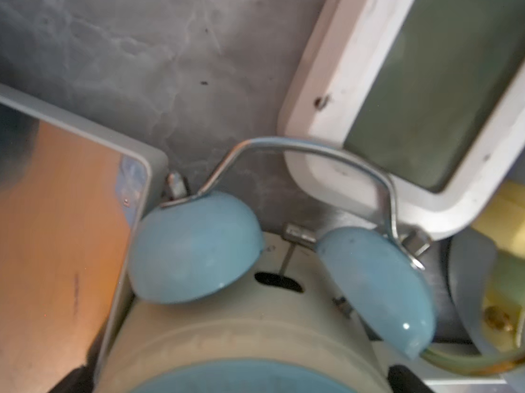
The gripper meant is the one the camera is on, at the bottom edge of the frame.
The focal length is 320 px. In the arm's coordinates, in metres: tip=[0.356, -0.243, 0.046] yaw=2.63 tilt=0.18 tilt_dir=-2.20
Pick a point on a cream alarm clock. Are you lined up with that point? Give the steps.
Cream alarm clock: pixel (239, 367)
Going straight down, the gripper lands at: (243, 384)
Offset right in the image ≈ -0.001 m
Offset up in the image ≈ 0.029 m
Image right, in the arm's axes = (cos(yaw), sin(yaw)) = (cos(2.63), sin(2.63)) = (-0.872, 0.490)
Image up, in the arm's axes = (-sin(yaw), cos(yaw)) = (-0.490, -0.872)
Move = offset right × image right + offset up × image up = -0.001 × (-0.872, 0.490) + 0.029 × (-0.490, -0.872) = (-0.013, -0.026) m
New position = tip + move = (0.356, -0.243) + (-0.013, -0.026) = (0.343, -0.269) m
Distance to move = √((-0.013)² + (-0.026)²) = 0.029 m
Lined up (within 0.02 m)? 0.029 ≥ 0.02, so no
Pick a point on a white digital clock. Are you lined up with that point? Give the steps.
White digital clock: pixel (435, 73)
Going straight down, the gripper lands at: (243, 384)
Offset right in the image ≈ 0.044 m
Offset up in the image ≈ 0.082 m
Image right, in the arm's axes = (cos(yaw), sin(yaw)) = (cos(2.63), sin(2.63)) = (-0.872, 0.490)
Image up, in the arm's axes = (-sin(yaw), cos(yaw)) = (-0.490, -0.872)
Move = offset right × image right + offset up × image up = 0.044 × (-0.872, 0.490) + 0.082 × (-0.490, -0.872) = (-0.079, -0.050) m
New position = tip + move = (0.356, -0.243) + (-0.079, -0.050) = (0.277, -0.293) m
Distance to move = √((-0.079)² + (-0.050)²) = 0.093 m
Lined up (within 0.02 m)? 0.093 ≥ 0.02, so no
